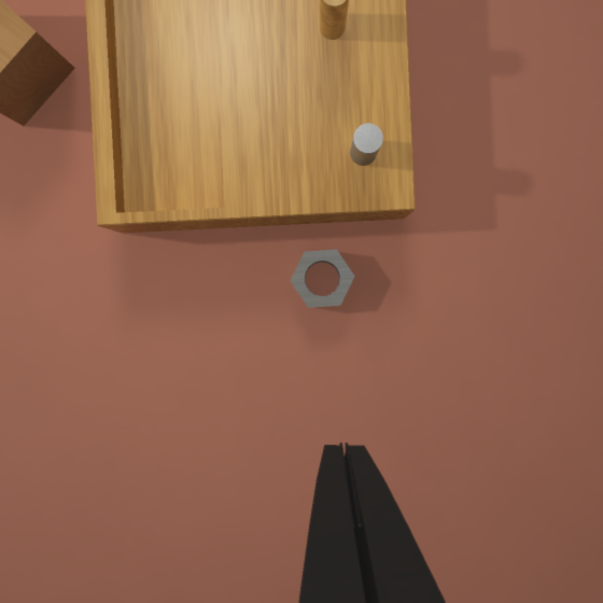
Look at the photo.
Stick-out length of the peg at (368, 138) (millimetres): 22
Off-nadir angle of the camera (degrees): 2
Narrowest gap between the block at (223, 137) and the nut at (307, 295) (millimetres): 14
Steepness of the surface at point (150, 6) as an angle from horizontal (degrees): 0
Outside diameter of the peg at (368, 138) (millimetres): 11
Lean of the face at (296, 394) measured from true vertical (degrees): 90
